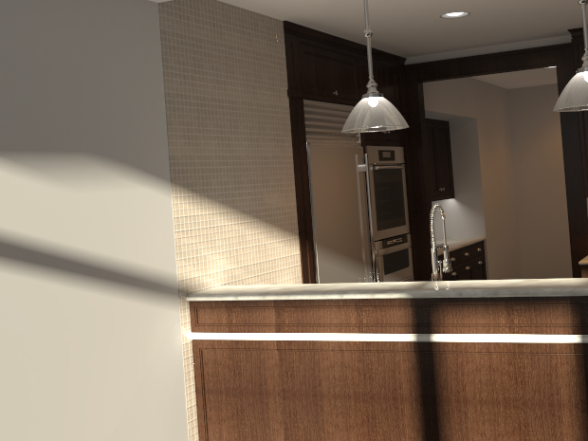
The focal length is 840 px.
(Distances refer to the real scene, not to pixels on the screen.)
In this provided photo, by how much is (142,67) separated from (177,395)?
152 centimetres

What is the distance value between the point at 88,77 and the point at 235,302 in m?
1.22

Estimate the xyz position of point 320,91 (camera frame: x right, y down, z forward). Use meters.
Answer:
(0.17, -0.85, 5.48)

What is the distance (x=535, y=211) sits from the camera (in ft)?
32.8

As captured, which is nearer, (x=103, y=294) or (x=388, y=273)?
(x=103, y=294)

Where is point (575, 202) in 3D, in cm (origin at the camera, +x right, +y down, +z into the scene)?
(218, -14, 638)

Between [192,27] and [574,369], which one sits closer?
[574,369]

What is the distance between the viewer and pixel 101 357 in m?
3.54

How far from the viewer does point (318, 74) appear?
216 inches

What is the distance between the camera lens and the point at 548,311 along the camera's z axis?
330 centimetres

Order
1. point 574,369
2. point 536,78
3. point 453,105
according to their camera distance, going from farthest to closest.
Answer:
point 536,78, point 453,105, point 574,369

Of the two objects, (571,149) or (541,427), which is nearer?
(541,427)

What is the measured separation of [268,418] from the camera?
3938mm

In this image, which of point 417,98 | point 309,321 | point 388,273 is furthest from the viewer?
point 417,98

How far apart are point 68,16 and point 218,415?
195 cm

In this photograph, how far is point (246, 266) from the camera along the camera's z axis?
4.56m

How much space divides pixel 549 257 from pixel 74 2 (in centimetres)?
774

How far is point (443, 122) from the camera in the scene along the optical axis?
8659 millimetres

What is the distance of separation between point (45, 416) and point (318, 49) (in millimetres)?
3097

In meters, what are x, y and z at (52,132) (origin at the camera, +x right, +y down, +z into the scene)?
(-0.94, -0.35, 3.34)

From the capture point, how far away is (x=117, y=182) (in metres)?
3.66

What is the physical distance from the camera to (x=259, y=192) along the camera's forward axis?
15.5ft

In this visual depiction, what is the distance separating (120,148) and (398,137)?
11.3ft
